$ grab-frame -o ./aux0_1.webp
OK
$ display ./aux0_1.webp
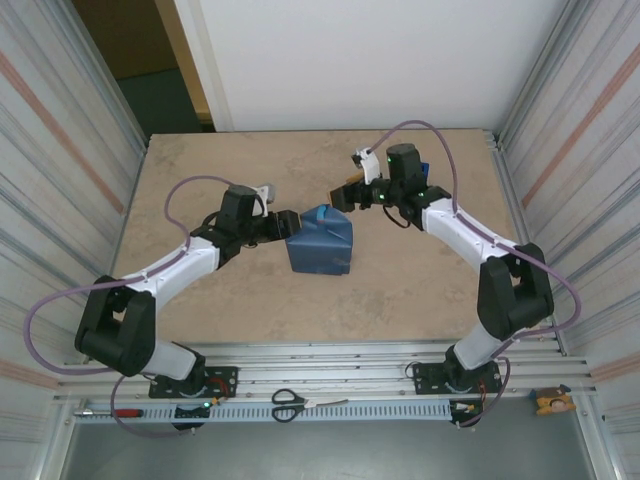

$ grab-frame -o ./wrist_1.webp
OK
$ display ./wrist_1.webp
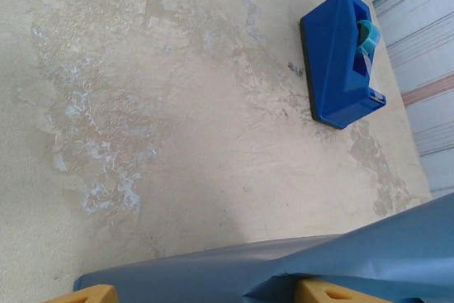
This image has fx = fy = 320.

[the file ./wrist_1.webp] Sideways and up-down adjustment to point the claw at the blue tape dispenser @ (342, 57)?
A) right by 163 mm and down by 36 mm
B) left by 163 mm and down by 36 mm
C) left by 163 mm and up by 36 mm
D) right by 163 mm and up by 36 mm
D)
